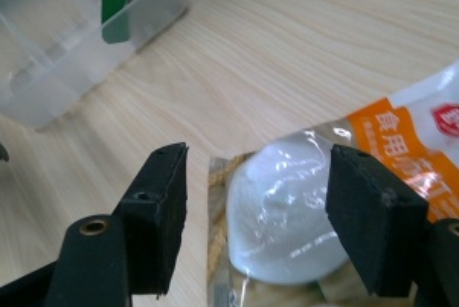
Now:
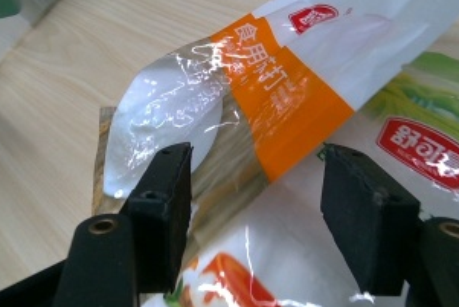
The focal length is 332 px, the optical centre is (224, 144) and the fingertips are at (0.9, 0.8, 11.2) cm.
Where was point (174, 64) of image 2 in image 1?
[309, 141]
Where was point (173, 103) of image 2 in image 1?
[310, 183]
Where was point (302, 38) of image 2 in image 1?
out of view
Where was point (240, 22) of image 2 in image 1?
[377, 106]
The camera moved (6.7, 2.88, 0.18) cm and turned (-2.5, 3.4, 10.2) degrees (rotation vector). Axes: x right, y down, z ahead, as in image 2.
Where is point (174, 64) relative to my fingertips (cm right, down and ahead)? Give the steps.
Match in image 1: (309, 141)
Lens distortion: small
Without the rotation = (309, 141) rotated by (2.5, -3.4, -10.2) degrees = (285, 114)
Parallax in x = 285 - 174 = 111 px
Pixels from centre = 285 - 224 = 61 px
Depth = (focal length · move right - pixels from centre · move ahead) / parallax = (332 · 6.7 - 61 · 0.18) / 111 = (2224.4 - 10.98) / 111 = 2213.42 / 111 = 19.9 cm
Right of the camera = (x - centre x) · depth / focal length = (174 - 224) · 19.9 / 332 = -3.0 cm
Down from the camera = (y - centre y) · depth / focal length = (64 - 144) · 19.9 / 332 = -4.8 cm
From the fingertips = (right, down, depth) - fingertips = (-3.0, -4.8, 19.9) - (0.9, 0.8, 11.2) = (-3.9, -5.6, 8.7) cm
Between the fingers? no
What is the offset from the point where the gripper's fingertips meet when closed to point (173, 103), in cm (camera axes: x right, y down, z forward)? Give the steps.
Match in image 1: (310, 183)
Lens distortion: small
Without the rotation = (310, 183) rotated by (2.5, -3.4, -10.2) degrees = (293, 154)
Parallax in x = 293 - 173 = 120 px
Pixels from centre = 293 - 224 = 69 px
Depth = (focal length · move right - pixels from centre · move ahead) / parallax = (332 · 6.7 - 69 · 0.18) / 120 = (2224.4 - 12.42) / 120 = 2211.98 / 120 = 18.4 cm
Right of the camera = (x - centre x) · depth / focal length = (173 - 224) · 18.4 / 332 = -2.8 cm
Down from the camera = (y - centre y) · depth / focal length = (103 - 144) · 18.4 / 332 = -2.3 cm
From the fingertips = (right, down, depth) - fingertips = (-2.8, -2.3, 18.4) - (0.9, 0.8, 11.2) = (-3.7, -3.1, 7.2) cm
Between the fingers? no
